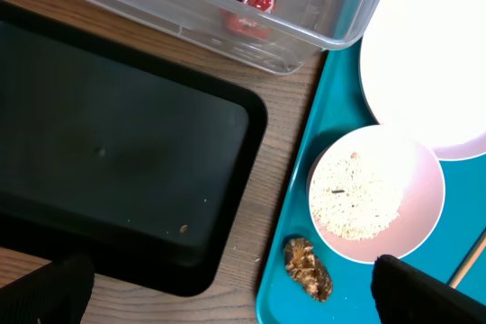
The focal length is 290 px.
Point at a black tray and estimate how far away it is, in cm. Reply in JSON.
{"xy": [103, 139], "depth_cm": 27.0}
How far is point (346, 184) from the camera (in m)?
0.274
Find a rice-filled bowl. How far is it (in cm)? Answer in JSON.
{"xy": [375, 181], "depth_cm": 27.7}
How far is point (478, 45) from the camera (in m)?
0.285
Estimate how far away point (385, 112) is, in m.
0.279
